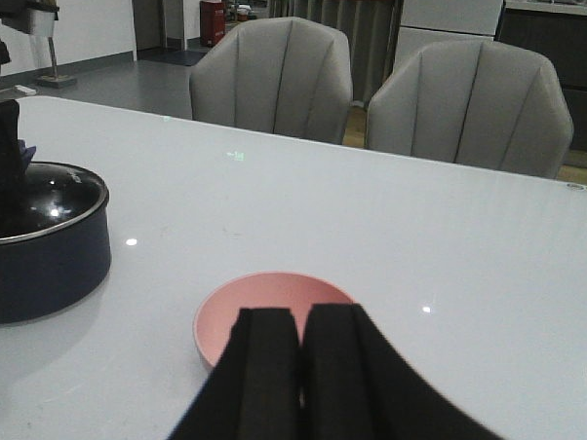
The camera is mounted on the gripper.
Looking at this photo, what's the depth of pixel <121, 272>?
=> roughly 51.8 centimetres
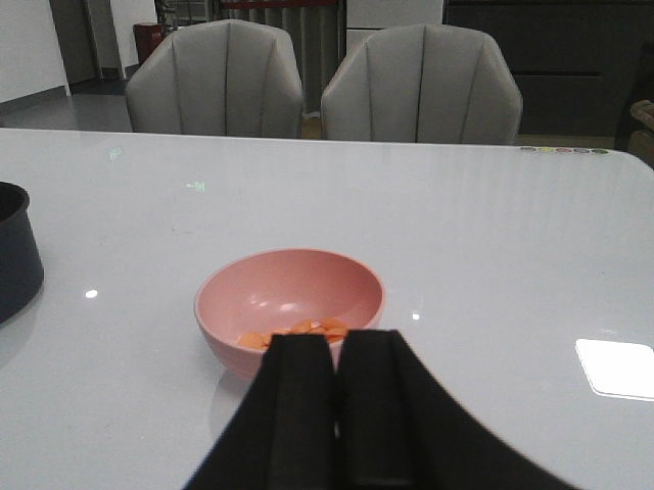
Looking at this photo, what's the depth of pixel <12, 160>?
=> roughly 82.8 centimetres
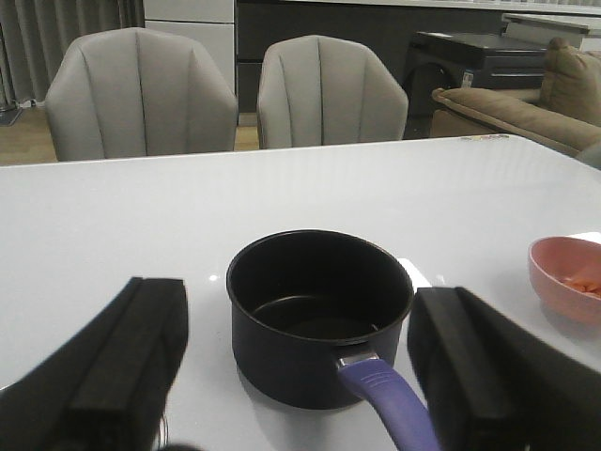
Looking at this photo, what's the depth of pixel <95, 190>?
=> roughly 74.3 centimetres
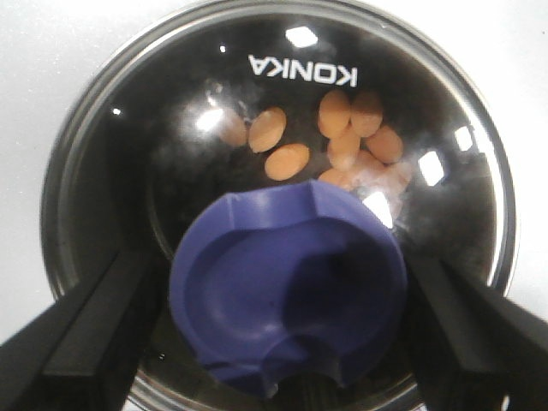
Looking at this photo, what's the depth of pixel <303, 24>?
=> roughly 14.2 centimetres
